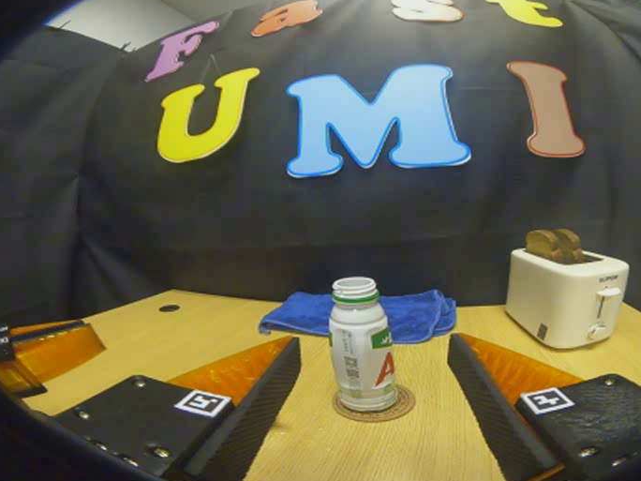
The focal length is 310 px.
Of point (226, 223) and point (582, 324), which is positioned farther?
point (226, 223)

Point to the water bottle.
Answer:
(363,344)

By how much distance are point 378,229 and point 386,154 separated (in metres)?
0.165

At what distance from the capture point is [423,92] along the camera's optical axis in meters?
0.511

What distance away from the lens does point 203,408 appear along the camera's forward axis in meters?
0.072

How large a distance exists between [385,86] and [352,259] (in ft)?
1.335

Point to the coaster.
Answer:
(377,415)

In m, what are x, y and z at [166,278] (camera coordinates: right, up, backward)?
(-0.437, -0.111, -0.784)

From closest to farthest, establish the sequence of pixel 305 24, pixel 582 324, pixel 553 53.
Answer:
pixel 582 324, pixel 553 53, pixel 305 24

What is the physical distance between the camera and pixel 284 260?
2.211ft

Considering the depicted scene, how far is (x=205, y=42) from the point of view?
0.694m

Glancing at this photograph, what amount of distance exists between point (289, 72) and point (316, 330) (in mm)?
629

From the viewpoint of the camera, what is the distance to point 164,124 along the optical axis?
29.03 inches

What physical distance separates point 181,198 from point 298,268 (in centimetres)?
38.8

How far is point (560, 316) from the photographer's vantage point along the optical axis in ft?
1.020

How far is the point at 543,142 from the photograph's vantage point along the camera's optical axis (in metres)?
0.453

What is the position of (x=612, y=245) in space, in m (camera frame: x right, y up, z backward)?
(0.600, -0.001, -0.427)

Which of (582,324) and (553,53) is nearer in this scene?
(582,324)

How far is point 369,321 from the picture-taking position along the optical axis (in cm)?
26.3
